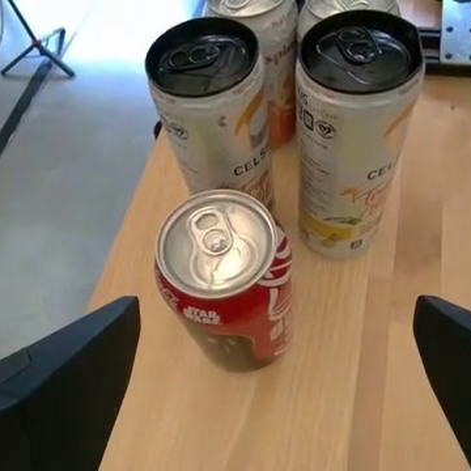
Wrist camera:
- claw tip to the red cola can at <223, 283> distance: 0.07 m.
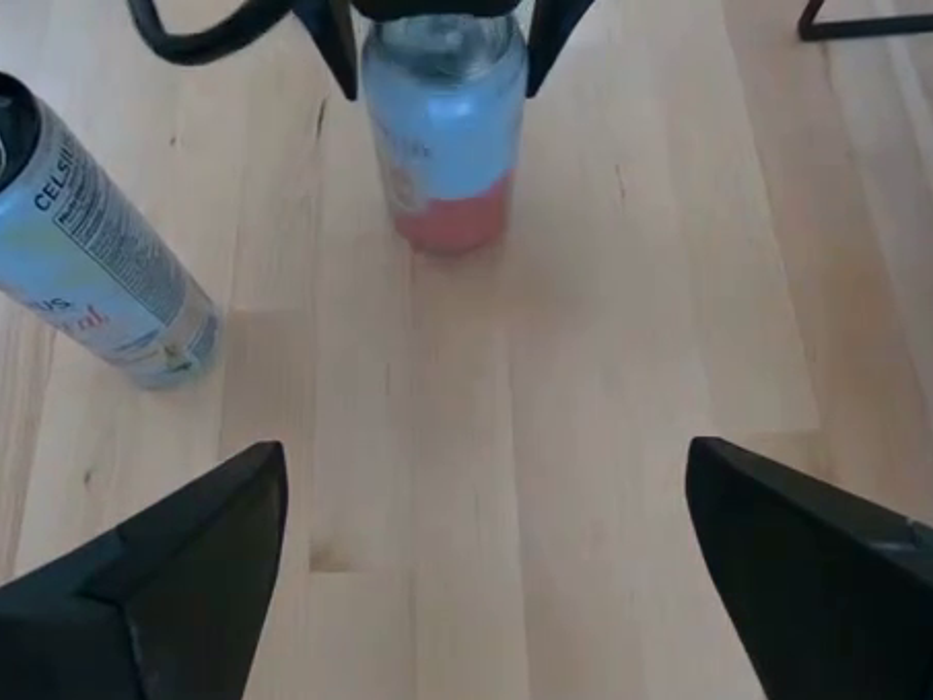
- claw tip to the pink-and-white can at <443, 124> distance: 0.18 m.
